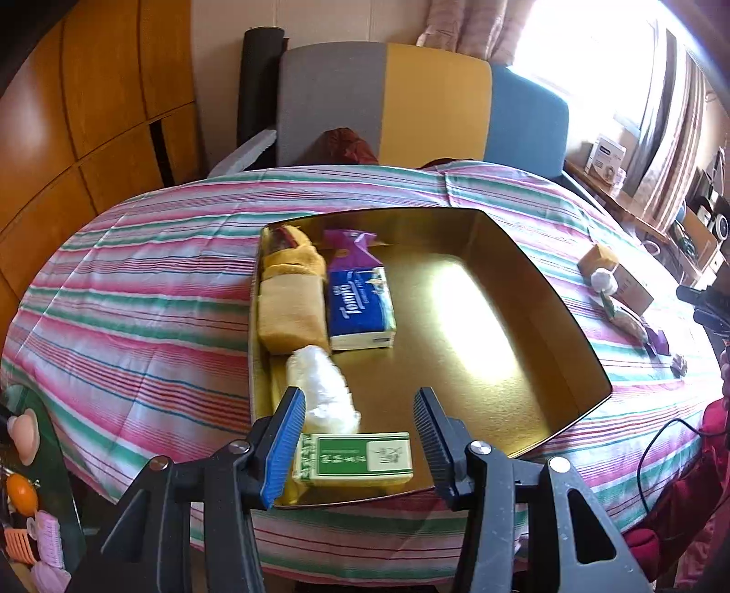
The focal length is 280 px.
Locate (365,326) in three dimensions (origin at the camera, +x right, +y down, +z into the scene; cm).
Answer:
(0.5, 0.6, 22.3)

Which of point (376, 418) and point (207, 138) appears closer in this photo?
point (376, 418)

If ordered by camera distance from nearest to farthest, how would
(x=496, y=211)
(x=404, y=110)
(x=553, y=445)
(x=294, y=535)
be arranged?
(x=294, y=535) → (x=553, y=445) → (x=496, y=211) → (x=404, y=110)

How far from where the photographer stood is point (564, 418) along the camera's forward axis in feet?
0.654

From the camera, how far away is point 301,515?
15.8 cm

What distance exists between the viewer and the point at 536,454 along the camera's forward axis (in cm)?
18.2

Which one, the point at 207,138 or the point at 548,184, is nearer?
the point at 548,184

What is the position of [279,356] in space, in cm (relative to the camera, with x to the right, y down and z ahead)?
(-6.7, 3.2, 22.9)

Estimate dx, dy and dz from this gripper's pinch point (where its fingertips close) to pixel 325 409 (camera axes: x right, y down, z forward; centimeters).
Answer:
(-2.2, 2.5, 4.5)

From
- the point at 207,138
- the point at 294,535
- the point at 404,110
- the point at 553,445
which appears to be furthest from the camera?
the point at 207,138

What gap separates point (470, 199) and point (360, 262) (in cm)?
31.4

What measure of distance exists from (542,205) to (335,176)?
1.377ft

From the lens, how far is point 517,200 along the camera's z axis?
456 mm

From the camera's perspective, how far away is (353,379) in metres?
0.229

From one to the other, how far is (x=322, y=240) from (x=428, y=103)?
819 mm

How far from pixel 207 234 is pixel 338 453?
0.360 metres

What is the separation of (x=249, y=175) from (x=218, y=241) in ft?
0.712

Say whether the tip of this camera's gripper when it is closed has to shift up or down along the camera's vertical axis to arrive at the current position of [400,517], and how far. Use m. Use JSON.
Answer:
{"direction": "down", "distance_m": 0.102}

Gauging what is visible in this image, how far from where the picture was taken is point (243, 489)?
6.2 cm

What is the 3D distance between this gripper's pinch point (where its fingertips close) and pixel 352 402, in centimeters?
9.2

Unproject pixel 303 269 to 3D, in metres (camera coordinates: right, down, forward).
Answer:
(-0.051, -0.046, 0.253)

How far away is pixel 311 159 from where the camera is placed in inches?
34.58

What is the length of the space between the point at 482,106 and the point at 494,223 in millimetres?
791

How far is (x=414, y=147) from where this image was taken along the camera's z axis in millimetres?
841

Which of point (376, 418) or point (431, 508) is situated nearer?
point (431, 508)

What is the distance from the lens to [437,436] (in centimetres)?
8.5

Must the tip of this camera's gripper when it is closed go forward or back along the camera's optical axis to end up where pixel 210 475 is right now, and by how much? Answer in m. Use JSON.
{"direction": "back", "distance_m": 0.070}
